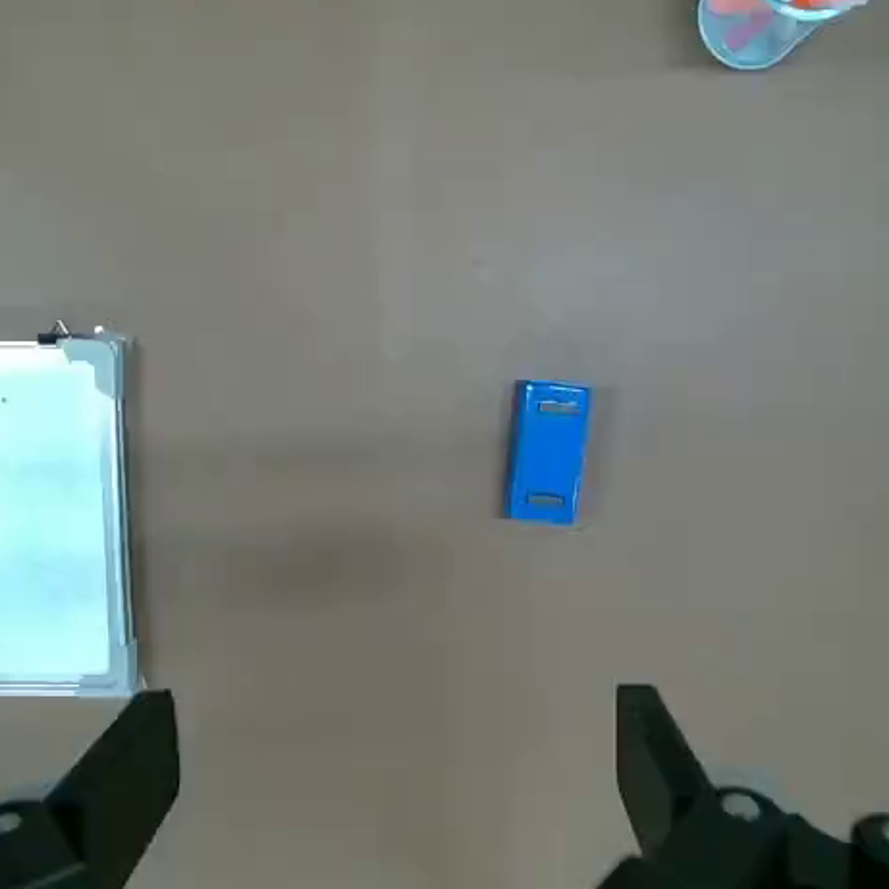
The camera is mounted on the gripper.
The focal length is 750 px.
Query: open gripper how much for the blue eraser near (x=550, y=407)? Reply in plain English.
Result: Maybe 56mm.
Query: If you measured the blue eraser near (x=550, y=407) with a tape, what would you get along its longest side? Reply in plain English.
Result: Around 108mm long.
